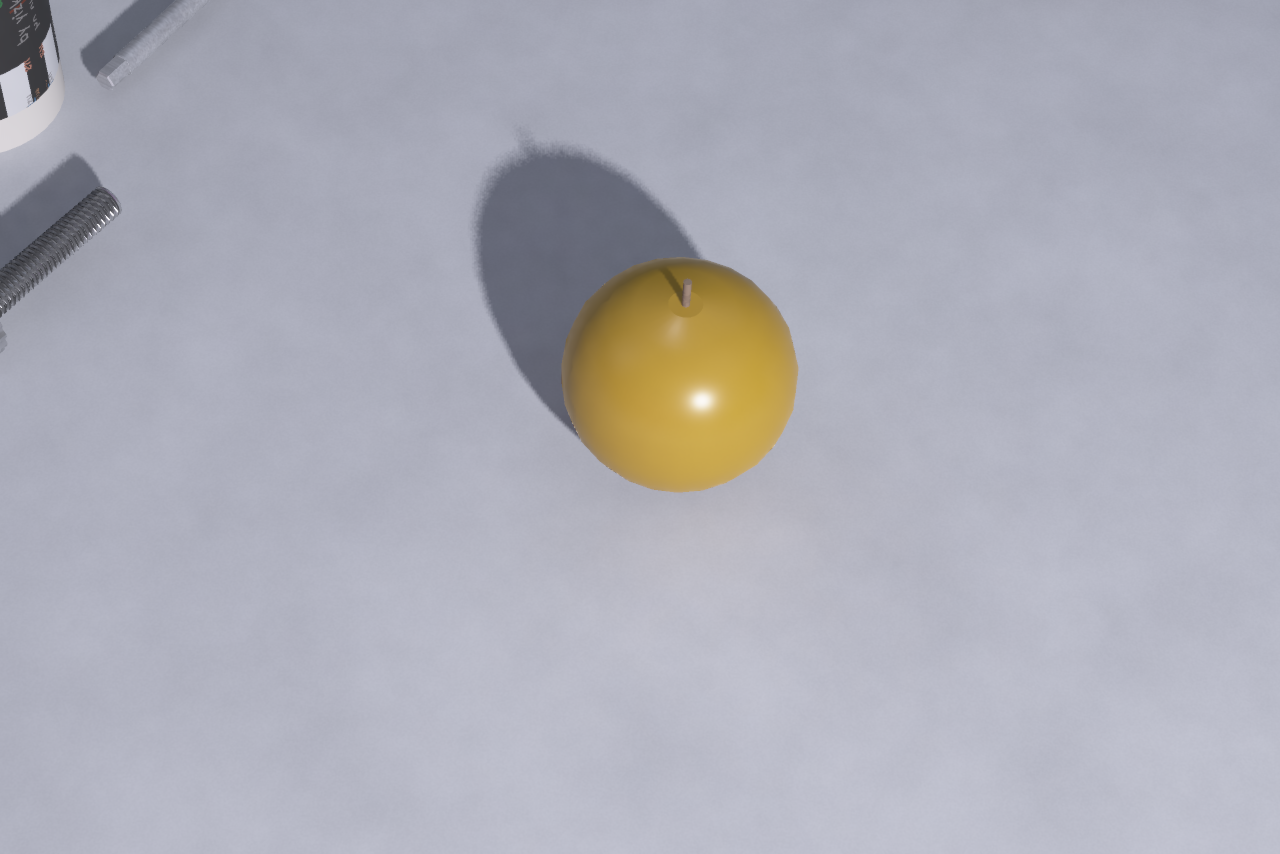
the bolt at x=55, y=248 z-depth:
0.813 m
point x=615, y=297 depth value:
0.752 m
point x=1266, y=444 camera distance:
0.807 m
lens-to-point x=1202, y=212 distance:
0.868 m
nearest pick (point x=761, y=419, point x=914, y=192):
point x=761, y=419
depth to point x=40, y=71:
0.851 m
